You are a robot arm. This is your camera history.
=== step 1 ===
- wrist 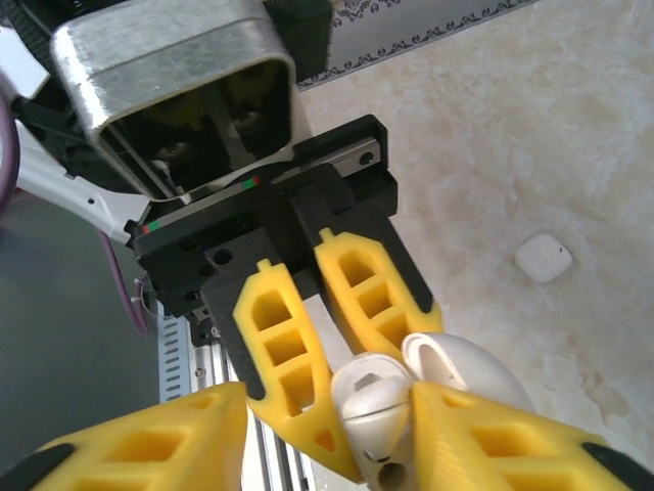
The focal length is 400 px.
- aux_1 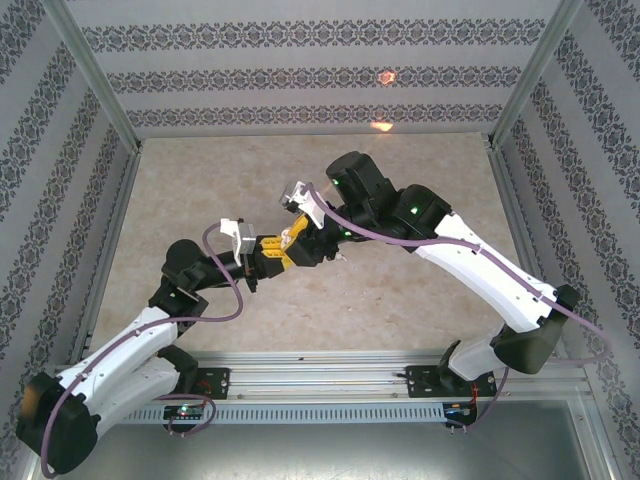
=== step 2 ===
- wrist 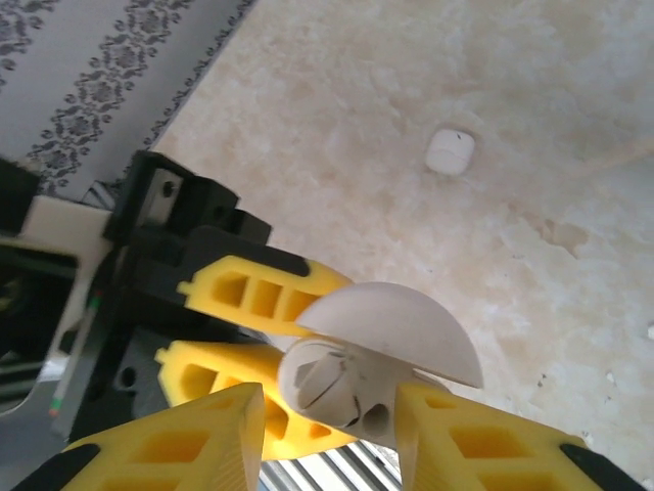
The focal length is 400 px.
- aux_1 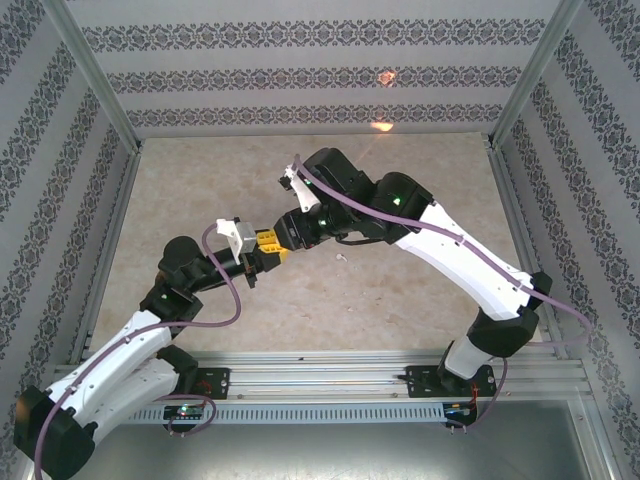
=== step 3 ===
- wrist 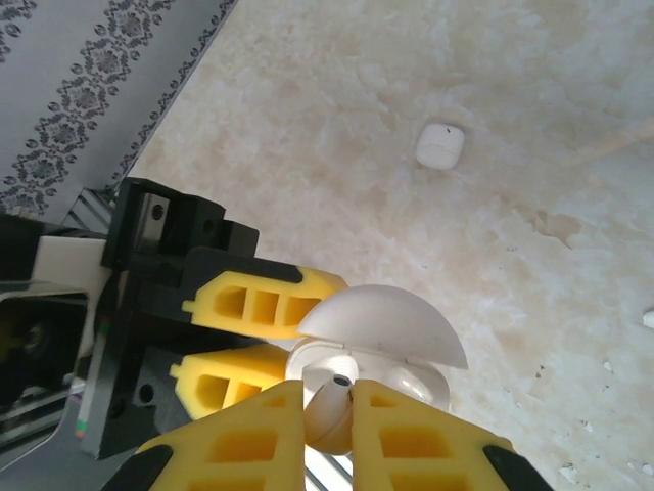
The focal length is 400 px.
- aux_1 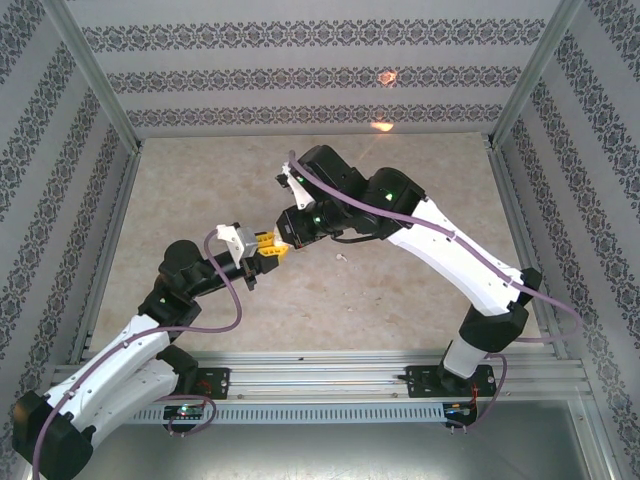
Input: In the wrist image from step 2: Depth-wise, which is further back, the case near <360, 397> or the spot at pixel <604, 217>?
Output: Probably the spot at pixel <604, 217>.
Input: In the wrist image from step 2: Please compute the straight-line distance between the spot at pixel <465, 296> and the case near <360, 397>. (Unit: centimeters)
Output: I'd say 32.3 cm.
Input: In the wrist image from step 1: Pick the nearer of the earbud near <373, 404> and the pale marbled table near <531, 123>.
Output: That would be the earbud.
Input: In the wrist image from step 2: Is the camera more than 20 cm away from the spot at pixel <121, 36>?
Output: Yep.
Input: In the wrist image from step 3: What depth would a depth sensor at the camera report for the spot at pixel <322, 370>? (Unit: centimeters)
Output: 10.6 cm, roughly.
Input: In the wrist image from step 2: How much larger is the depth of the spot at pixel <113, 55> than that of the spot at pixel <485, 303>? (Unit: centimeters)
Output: Roughly 16.2 cm.
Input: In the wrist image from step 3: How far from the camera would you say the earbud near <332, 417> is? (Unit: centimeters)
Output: Around 8.3 cm.
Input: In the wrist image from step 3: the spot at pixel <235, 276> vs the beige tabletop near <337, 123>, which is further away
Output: The beige tabletop near <337, 123>.
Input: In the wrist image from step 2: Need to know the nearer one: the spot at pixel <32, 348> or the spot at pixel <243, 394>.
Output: The spot at pixel <243, 394> sits closer.
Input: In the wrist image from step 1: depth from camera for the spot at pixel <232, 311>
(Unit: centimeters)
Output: Its depth is about 11.8 cm.
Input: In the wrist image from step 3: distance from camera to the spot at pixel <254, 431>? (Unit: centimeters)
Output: That's 7.1 cm.
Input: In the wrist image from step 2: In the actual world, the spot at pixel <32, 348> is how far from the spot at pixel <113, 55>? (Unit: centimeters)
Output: Roughly 55.9 cm.
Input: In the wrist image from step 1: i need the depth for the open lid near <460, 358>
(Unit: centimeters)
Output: It's 9.1 cm away.
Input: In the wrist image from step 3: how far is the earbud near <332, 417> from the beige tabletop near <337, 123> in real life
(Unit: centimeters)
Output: Approximately 43.8 cm.
